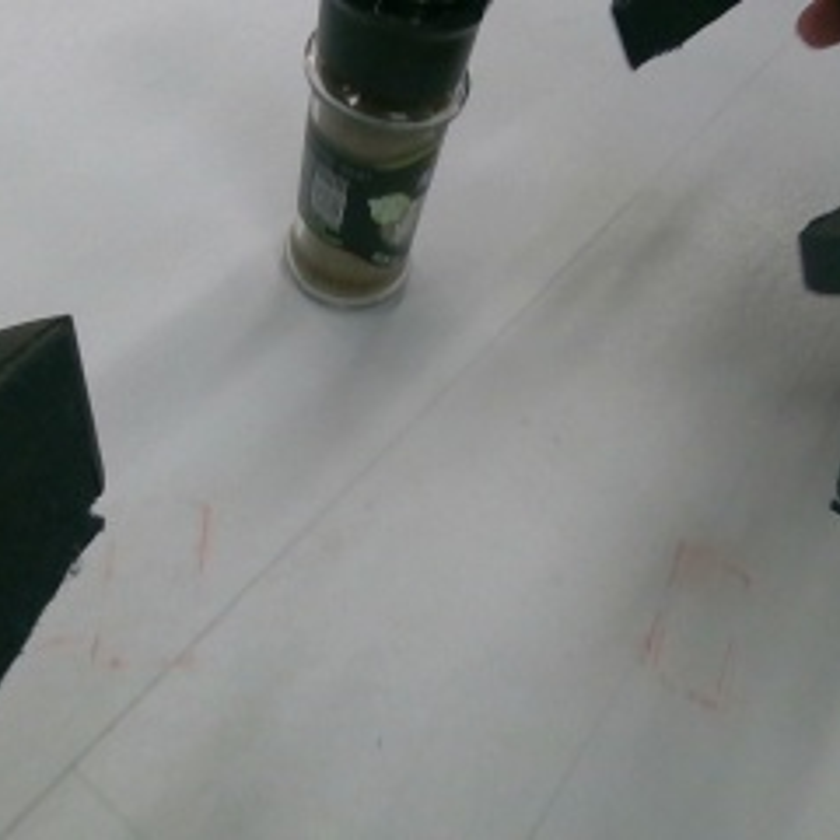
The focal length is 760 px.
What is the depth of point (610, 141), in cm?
32.1
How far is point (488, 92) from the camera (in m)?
0.319
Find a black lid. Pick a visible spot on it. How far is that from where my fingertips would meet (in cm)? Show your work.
Where the fingertips would meet: pixel (457, 387), depth ~ 10.8 cm
Black lid: pixel (393, 43), depth ~ 16.5 cm
Ahead = object depth - fingertip depth = 16.5 - 10.8 = 5.7 cm
Right of the fingertips ~ -1.1 cm
Down from the fingertips ~ -7.8 cm
Straight-line distance = sqrt(ahead**2 + right**2 + down**2) = sqrt(5.7**2 + (-1.1)**2 + (-7.8)**2) = 9.7 cm
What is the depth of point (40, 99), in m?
0.262
